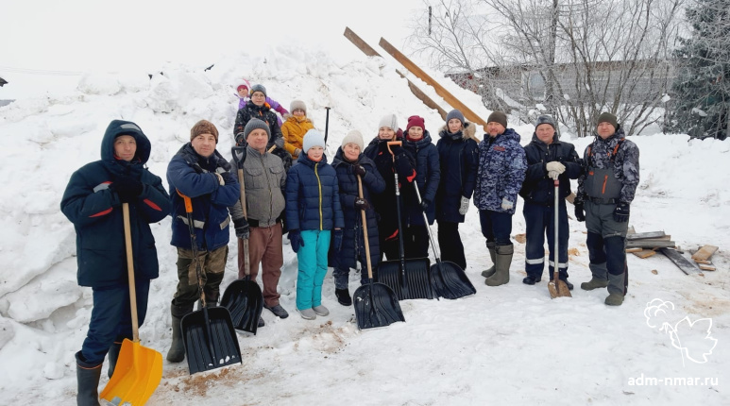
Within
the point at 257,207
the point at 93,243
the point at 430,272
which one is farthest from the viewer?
the point at 430,272

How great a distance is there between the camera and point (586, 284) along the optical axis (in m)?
4.69

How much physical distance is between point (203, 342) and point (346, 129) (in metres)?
5.11

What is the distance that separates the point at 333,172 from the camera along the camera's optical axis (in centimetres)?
428

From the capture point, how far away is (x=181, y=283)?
3482 mm

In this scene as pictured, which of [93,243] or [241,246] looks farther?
[241,246]

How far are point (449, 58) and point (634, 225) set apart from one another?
8.88 m

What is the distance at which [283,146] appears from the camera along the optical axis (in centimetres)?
529

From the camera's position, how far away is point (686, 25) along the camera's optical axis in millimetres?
11766

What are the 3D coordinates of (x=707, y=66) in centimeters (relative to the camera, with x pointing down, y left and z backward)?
(-370, -929, -1096)

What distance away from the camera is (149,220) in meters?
3.04

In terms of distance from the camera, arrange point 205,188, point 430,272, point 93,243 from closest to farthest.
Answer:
point 93,243, point 205,188, point 430,272

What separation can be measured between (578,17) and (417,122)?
32.6ft

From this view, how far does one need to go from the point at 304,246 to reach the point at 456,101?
7.13 meters

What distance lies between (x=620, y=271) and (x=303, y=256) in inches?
130

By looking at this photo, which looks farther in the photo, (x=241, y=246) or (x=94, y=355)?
(x=241, y=246)

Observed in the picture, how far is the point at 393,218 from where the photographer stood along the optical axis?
4.95 m

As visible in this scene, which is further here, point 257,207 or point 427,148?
point 427,148

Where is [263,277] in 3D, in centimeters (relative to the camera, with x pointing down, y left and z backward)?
(79, 109, -432)

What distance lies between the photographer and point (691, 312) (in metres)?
4.09

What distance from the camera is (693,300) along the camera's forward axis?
4379 millimetres

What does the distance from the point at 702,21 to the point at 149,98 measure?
536 inches

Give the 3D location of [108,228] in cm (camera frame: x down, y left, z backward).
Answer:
(17, 177, -279)
